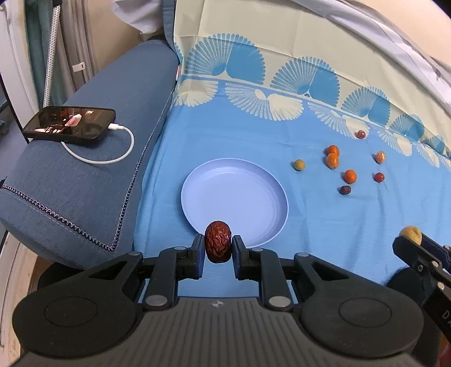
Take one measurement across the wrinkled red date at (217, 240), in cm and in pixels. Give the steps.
Real size: about 2.9 cm
Edges: (217, 220), (218, 263)
Apparent size = sqrt((218 - 217)^2 + (263 - 220)^2) = 43 px
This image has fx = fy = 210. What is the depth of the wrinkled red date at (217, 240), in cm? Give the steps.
Distance from the camera = focal length * real size / apparent size = 210 * 2.9 / 43 = 14.2 cm
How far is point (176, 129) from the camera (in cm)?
51.2
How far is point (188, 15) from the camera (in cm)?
49.8
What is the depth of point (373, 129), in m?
0.662
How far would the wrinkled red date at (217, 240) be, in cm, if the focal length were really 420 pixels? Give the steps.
Distance from the camera = focal length * real size / apparent size = 420 * 2.9 / 43 = 28.3 cm
